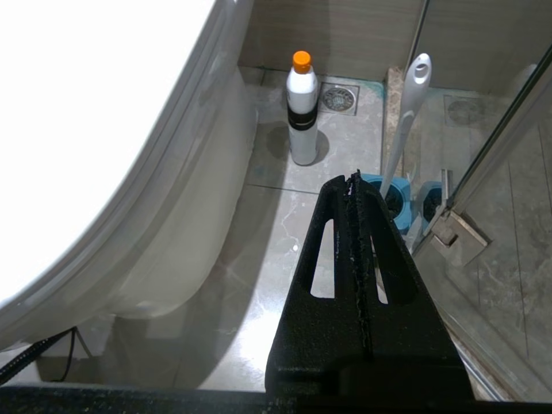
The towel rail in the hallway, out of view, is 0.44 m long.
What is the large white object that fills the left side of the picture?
It is a toilet.
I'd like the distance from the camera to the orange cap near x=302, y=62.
24.4 inches
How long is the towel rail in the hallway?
The towel rail in the hallway is 0.44 m long.
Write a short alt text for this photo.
Black gripper above a tiled bathroom floor
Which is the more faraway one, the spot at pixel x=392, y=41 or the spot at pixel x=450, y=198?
the spot at pixel x=392, y=41
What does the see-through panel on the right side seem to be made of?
It seems to be made of clear glass.
